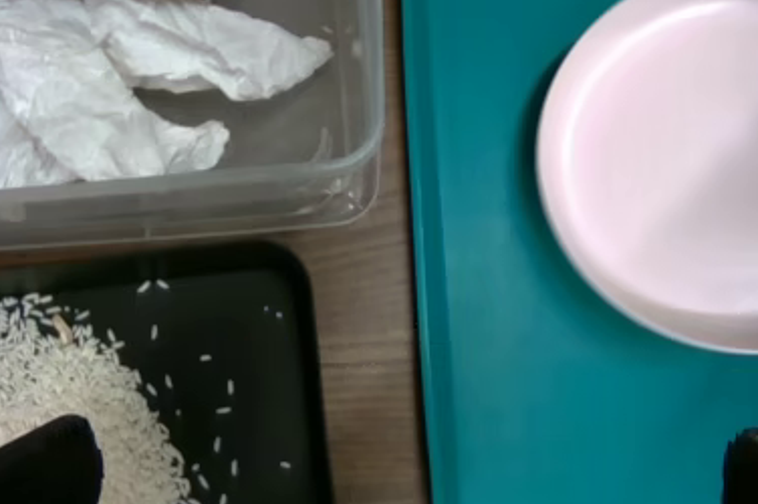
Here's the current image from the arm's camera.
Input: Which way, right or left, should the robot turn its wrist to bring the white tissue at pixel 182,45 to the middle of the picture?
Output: left
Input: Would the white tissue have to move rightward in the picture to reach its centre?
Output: yes
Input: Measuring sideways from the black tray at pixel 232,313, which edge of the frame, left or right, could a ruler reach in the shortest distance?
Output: left
